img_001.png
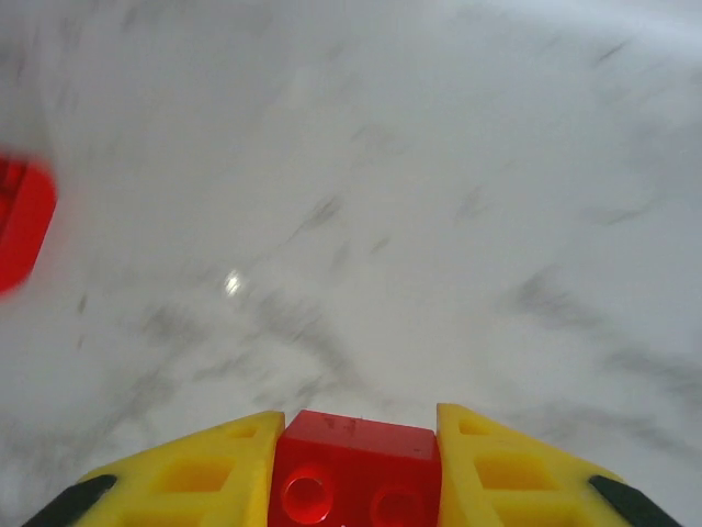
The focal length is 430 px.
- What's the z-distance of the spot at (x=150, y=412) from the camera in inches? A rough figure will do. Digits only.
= 7
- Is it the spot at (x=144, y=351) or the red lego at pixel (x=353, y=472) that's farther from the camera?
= spot at (x=144, y=351)
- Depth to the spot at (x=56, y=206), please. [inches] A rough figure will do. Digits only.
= 8
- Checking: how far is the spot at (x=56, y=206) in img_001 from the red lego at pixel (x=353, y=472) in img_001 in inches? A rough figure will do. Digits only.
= 8
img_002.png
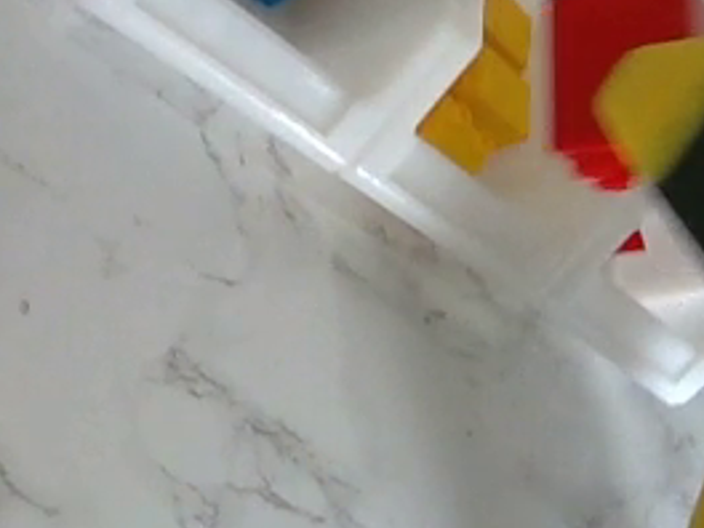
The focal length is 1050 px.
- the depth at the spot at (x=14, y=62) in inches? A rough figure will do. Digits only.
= 13
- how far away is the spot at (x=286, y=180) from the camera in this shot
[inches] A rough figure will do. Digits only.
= 16
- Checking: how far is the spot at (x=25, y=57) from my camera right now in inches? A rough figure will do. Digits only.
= 13
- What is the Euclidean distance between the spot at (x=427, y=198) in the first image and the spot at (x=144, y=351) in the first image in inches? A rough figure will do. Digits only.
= 5
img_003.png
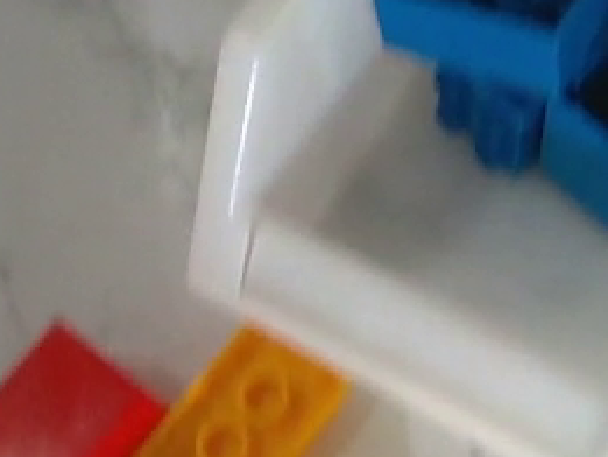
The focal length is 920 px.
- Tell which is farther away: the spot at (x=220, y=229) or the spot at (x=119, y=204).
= spot at (x=119, y=204)
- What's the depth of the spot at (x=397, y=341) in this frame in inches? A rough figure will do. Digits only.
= 8
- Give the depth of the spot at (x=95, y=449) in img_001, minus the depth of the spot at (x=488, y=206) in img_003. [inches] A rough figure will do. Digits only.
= -3
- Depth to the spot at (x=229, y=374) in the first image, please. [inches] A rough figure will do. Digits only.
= 7
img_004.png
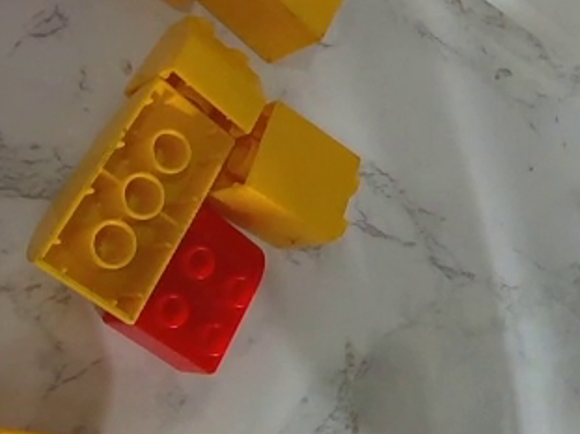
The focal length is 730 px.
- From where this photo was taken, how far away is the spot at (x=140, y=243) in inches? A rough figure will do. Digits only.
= 8
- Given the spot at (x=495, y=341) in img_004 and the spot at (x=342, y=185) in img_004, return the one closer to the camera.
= spot at (x=342, y=185) in img_004
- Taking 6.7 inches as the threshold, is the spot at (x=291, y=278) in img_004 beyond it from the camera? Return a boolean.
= true
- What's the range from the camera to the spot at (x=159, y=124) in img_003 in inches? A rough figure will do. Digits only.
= 11
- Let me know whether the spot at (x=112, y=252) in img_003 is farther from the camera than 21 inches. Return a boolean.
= false
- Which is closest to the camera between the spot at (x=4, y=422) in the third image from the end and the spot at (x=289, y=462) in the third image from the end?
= spot at (x=4, y=422) in the third image from the end
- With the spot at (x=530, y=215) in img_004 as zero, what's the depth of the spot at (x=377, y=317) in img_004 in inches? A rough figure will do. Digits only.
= -3
